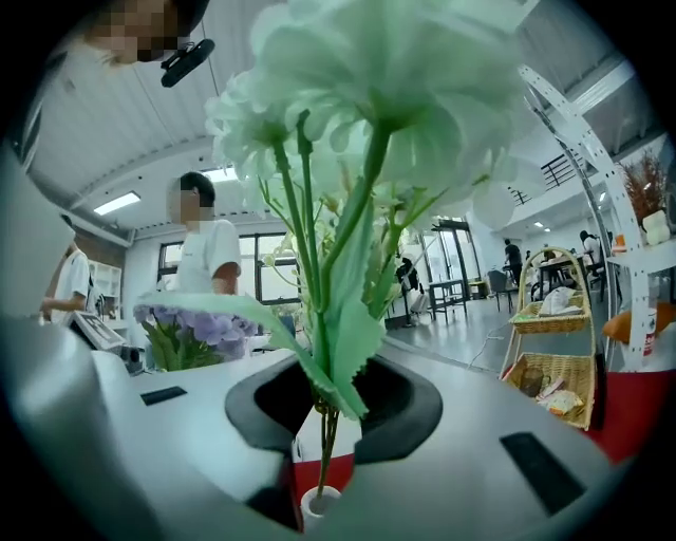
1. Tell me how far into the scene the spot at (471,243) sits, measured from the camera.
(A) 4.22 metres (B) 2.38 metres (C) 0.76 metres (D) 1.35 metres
A
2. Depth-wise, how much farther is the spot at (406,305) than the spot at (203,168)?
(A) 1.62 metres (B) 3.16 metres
A
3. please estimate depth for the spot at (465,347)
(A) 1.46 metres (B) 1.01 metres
A
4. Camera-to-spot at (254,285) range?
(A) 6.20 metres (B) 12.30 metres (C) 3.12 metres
C
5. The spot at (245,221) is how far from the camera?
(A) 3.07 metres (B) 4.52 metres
A
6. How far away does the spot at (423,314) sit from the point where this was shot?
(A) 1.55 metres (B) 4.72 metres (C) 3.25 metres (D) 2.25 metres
C
